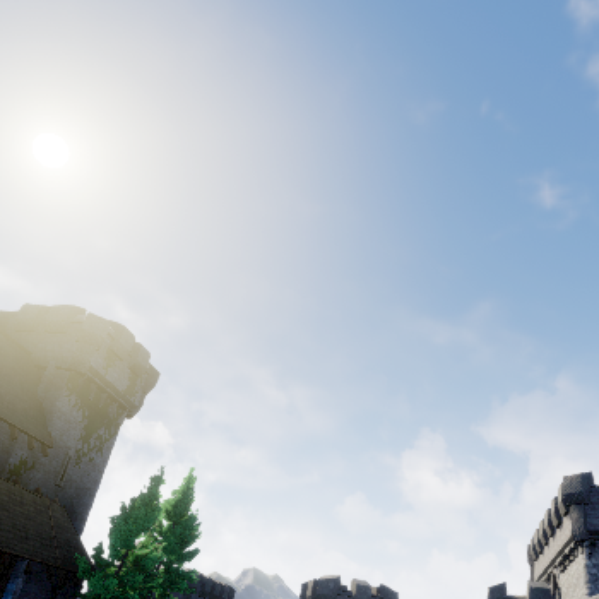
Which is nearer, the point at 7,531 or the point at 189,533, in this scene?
the point at 7,531

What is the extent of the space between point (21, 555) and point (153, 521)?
601 cm

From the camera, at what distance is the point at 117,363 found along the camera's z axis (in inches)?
1438

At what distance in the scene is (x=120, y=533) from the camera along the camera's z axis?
88.6 feet

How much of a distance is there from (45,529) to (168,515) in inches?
314

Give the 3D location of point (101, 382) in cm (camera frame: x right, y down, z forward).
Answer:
(-1209, 550, 3522)

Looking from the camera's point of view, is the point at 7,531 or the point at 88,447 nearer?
the point at 7,531

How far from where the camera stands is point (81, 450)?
3382 cm

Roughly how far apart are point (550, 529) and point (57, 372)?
34.9 m

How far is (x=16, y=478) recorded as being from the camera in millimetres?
27847

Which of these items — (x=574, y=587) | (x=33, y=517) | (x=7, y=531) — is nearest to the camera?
(x=7, y=531)

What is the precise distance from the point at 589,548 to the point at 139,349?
31155mm

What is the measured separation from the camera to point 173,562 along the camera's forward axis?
32141 mm

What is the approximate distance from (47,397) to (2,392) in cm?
379

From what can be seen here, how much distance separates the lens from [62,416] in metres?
32.5

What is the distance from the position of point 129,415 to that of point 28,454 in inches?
337

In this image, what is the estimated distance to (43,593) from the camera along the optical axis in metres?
26.3

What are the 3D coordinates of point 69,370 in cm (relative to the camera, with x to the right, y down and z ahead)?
(-1337, 453, 3373)

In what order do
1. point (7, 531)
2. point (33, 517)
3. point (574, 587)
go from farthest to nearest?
point (574, 587), point (33, 517), point (7, 531)

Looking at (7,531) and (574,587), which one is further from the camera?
(574,587)

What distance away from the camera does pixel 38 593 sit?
85.2ft

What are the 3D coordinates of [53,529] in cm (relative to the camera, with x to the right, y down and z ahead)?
(-1233, 1189, 2791)

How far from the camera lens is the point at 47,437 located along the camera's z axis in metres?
31.0
